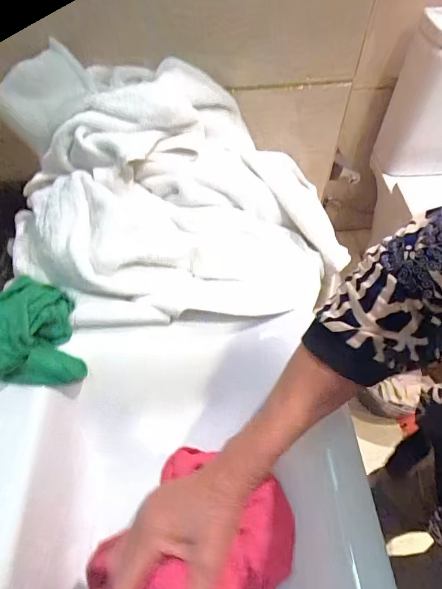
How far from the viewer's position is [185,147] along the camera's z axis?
1.389 ft

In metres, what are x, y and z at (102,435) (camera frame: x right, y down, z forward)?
(-0.136, 0.162, 0.412)

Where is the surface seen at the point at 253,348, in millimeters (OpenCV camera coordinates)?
(37, 62, 418)

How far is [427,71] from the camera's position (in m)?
1.129

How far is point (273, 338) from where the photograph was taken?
41.6 cm

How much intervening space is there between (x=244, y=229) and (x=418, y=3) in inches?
31.91

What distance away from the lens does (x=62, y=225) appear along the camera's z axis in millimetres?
396

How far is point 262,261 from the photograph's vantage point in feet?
1.518

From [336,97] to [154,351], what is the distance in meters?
0.446

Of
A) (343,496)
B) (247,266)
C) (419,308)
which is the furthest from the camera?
(247,266)

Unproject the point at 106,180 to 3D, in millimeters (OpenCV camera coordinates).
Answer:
(-128, -128, 410)

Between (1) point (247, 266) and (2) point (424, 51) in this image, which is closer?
(1) point (247, 266)

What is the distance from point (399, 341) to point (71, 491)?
0.367m

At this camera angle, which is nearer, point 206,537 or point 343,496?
point 206,537

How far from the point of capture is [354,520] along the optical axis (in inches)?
14.04

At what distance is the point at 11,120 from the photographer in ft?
1.464

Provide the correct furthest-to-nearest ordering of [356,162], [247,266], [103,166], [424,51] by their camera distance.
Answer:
1. [356,162]
2. [424,51]
3. [247,266]
4. [103,166]

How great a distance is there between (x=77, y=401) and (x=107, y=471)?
0.285 ft

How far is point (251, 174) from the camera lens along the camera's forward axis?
0.471m

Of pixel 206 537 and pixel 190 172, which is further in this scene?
pixel 190 172

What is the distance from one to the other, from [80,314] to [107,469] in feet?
0.591

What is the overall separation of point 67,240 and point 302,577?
1.347 feet

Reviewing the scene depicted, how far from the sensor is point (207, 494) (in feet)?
0.868
